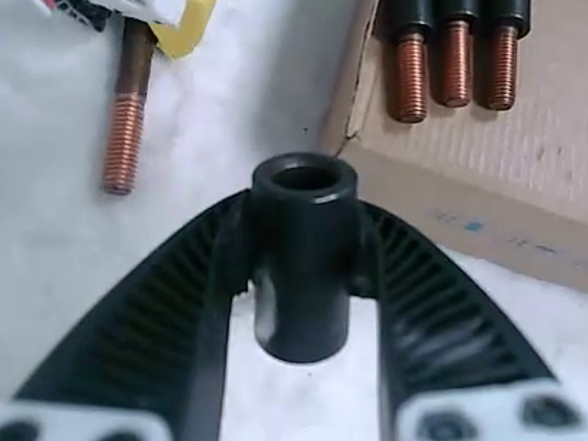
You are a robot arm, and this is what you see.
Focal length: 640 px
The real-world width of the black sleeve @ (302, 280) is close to 0.8 inches.
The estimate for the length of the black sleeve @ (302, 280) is 1.6 inches.
